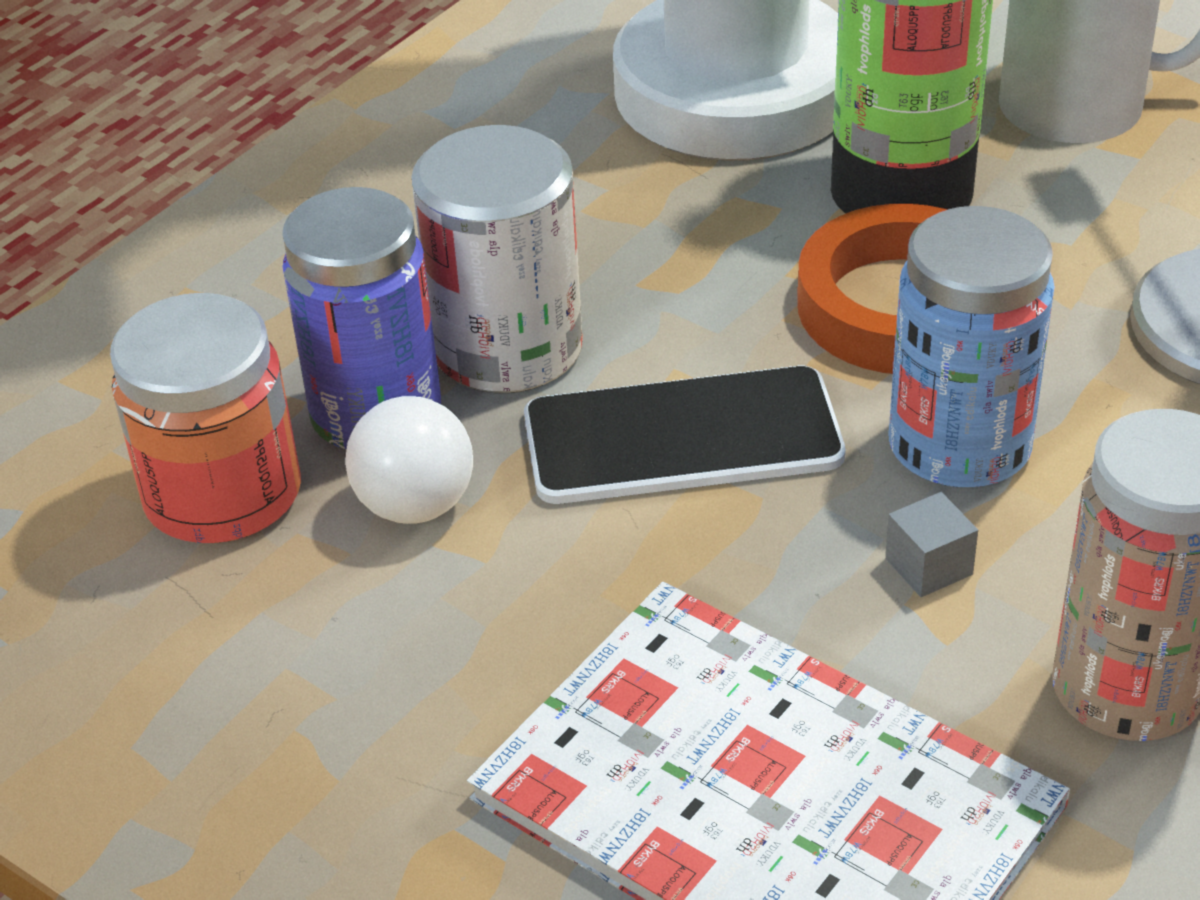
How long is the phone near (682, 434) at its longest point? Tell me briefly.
At full length, the phone near (682, 434) measures close to 143 mm.

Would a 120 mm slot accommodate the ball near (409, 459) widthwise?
yes

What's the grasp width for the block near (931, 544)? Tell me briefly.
In reality, the block near (931, 544) is 41 mm wide.

